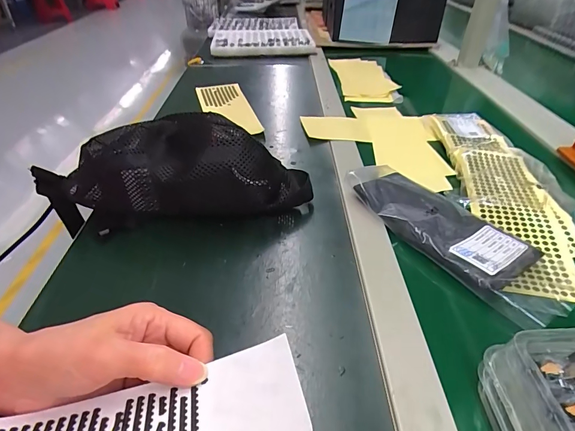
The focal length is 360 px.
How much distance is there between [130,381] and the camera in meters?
0.222

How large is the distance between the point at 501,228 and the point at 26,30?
2.011 feet

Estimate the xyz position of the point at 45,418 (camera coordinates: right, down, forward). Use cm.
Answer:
(-14.0, 11.7, 20.6)

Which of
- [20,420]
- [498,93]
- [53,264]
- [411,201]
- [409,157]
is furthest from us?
[498,93]

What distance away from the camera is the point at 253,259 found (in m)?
0.364

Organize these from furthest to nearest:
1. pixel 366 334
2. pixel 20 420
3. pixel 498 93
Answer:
pixel 498 93 > pixel 366 334 > pixel 20 420

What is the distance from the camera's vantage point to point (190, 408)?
0.204 m

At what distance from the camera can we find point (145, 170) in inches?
15.66

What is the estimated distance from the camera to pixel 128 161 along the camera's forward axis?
1.316 ft

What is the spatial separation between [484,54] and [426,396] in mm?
904

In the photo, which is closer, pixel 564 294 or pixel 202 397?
pixel 202 397

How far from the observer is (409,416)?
0.816ft

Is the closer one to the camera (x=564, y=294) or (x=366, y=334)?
(x=366, y=334)

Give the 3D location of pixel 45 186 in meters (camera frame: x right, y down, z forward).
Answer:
(-0.278, -0.033, 0.411)

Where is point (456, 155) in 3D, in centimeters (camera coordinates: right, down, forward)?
(24.1, -8.6, 51.0)

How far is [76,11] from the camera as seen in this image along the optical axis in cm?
38.1

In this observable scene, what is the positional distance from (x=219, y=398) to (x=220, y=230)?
0.219 m

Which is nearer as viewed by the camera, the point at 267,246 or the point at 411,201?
the point at 267,246

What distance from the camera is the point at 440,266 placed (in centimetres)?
36.5

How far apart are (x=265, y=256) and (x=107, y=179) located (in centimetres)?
19.4

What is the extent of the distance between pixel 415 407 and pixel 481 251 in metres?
0.183

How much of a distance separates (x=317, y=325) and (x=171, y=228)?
19.9cm

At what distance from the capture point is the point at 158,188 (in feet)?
1.298
